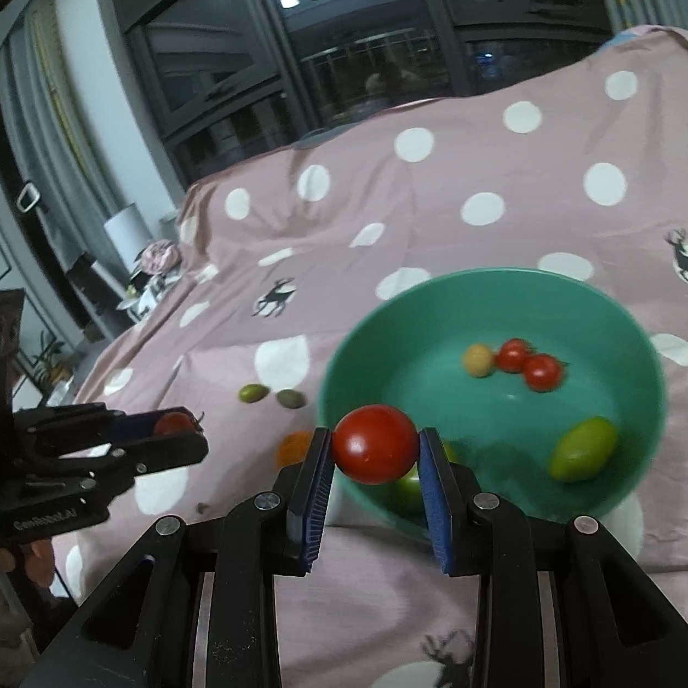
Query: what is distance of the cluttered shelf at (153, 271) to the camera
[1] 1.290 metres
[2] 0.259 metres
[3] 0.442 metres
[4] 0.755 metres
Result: [4]
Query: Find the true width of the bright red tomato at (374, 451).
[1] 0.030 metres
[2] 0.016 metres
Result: [1]
